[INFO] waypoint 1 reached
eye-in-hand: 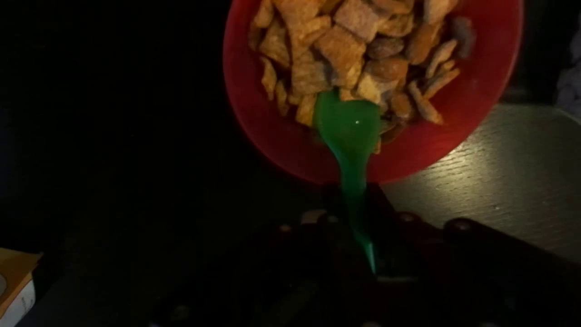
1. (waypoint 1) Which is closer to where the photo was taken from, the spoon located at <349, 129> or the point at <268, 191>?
spoon located at <349, 129>
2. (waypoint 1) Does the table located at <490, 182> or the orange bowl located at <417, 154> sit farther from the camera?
table
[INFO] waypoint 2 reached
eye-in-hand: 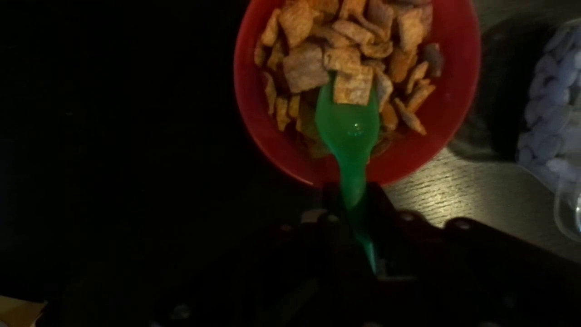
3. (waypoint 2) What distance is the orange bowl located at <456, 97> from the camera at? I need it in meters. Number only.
0.17
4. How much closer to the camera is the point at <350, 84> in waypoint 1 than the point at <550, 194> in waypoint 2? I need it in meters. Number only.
0.09
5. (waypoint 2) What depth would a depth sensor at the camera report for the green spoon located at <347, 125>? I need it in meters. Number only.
0.16
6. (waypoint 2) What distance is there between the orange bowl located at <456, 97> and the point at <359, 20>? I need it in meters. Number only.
0.06
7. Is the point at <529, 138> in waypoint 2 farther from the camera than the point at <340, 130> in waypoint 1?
yes
